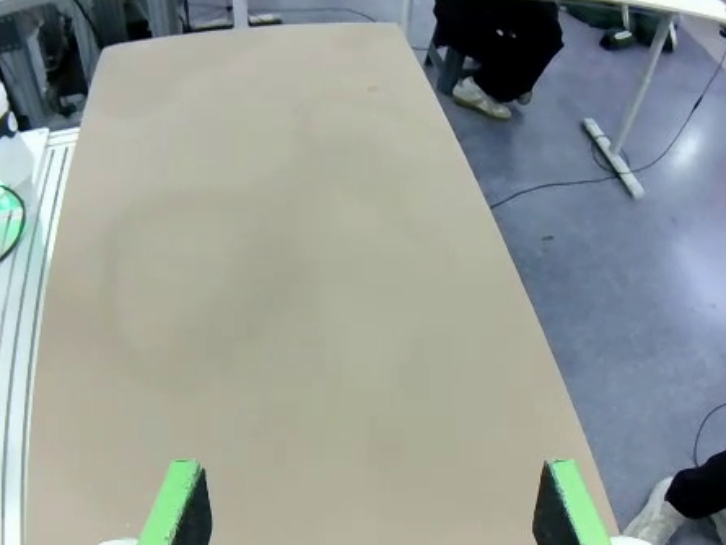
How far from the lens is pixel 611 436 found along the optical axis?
1.56 metres

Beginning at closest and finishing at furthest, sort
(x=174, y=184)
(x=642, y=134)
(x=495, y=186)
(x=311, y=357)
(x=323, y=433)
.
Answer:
(x=323, y=433) < (x=311, y=357) < (x=174, y=184) < (x=495, y=186) < (x=642, y=134)

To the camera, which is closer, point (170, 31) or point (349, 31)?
point (349, 31)

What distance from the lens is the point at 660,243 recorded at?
6.842ft

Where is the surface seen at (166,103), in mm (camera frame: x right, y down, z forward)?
(-326, -288, 928)

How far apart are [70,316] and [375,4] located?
9.808ft

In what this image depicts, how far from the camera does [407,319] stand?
68.2 cm

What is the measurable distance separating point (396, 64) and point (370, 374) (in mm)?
647

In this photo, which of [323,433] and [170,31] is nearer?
[323,433]

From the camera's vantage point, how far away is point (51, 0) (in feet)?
5.34

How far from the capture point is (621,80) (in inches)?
113.14

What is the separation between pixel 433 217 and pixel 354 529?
0.43m

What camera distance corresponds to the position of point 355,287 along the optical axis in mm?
706

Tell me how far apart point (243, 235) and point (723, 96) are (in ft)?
10.90

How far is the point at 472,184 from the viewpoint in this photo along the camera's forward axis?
0.84 meters

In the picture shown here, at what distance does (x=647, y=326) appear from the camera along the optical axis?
5.991 ft

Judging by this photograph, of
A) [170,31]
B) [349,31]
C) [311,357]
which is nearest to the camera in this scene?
[311,357]

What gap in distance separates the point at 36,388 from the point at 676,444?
166.9 centimetres

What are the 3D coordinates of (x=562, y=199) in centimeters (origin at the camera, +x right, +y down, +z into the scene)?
(77.0, -29.2, 219.4)

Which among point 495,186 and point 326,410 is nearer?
point 326,410

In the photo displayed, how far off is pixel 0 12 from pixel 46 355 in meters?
1.64

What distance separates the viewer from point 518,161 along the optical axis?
2.32 m

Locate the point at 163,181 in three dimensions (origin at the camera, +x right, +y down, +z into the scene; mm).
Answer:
(-283, -133, 804)
